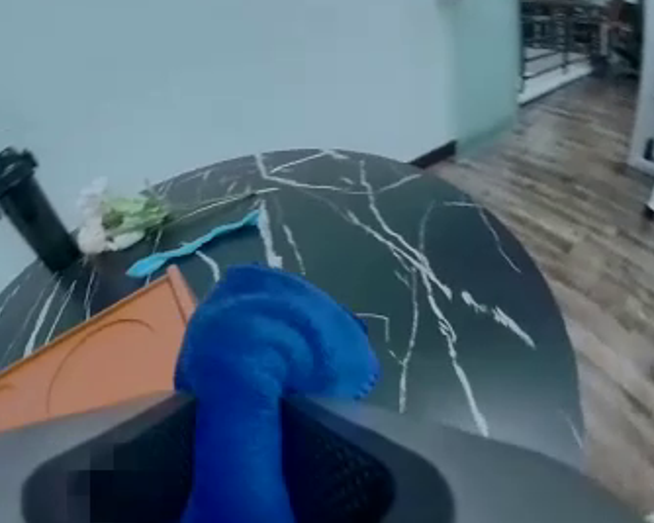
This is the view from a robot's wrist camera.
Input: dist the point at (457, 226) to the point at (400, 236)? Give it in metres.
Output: 0.057 metres
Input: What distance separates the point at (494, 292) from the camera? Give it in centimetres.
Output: 22.6 centimetres
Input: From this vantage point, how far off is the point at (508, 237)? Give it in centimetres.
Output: 26.7 centimetres
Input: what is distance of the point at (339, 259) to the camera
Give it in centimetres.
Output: 28.4 centimetres
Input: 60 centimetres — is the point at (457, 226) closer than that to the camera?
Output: yes
